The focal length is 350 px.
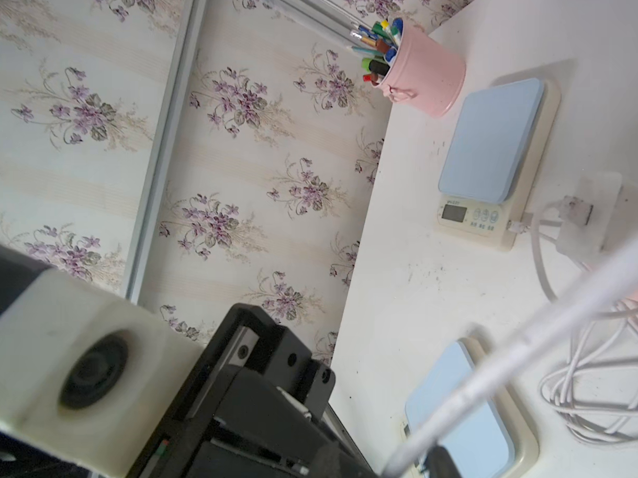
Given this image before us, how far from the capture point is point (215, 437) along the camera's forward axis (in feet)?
0.44

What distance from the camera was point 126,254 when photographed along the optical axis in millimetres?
692

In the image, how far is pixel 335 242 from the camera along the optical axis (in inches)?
31.74

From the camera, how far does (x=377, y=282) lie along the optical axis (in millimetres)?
629

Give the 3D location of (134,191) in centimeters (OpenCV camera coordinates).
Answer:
(-31.3, -7.5, 69.0)

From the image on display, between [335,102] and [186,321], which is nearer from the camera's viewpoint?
[186,321]

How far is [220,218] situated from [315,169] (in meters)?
0.22

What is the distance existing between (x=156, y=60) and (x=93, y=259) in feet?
1.11

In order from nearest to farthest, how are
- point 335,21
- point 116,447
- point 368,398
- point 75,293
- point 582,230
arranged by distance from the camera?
1. point 75,293
2. point 116,447
3. point 582,230
4. point 368,398
5. point 335,21

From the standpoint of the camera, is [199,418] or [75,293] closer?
[75,293]

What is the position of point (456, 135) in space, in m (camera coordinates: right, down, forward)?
(0.183, -0.126, 0.449)

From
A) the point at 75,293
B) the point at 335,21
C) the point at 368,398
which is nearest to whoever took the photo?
the point at 75,293

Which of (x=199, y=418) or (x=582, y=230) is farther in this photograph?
(x=582, y=230)

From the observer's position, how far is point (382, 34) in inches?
20.82

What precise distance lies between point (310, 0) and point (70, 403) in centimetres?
78.6

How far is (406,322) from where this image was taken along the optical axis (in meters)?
0.51

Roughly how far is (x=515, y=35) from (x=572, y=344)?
1.217 feet

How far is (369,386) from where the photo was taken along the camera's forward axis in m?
0.57

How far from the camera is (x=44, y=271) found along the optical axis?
3.78 inches

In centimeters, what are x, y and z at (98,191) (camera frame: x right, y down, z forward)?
(-36.3, -7.1, 67.6)

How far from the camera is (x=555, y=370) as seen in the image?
280mm

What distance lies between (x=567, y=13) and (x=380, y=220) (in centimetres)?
39.8

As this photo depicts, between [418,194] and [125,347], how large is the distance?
0.51m
